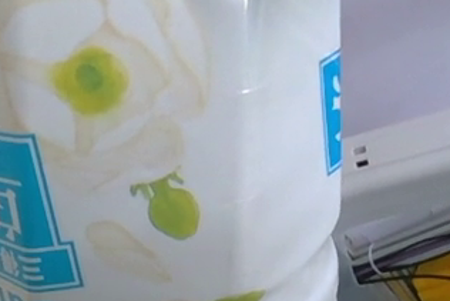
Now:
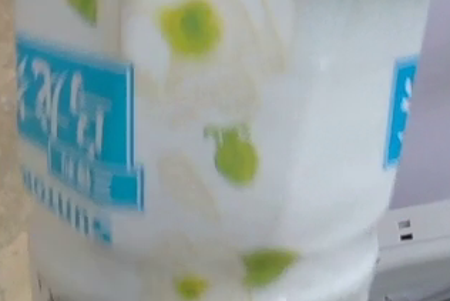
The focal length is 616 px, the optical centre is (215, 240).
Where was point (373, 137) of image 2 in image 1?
moved
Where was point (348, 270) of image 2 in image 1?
moved
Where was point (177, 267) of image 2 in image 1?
moved
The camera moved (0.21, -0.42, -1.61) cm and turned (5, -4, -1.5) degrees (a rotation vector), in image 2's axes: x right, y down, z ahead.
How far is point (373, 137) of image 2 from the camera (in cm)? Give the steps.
In image 1: it moved, so can't triangulate
Depth ≈ 9.0 cm
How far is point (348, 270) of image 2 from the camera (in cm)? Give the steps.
In image 1: it moved, so can't triangulate
Depth ≈ 9.9 cm
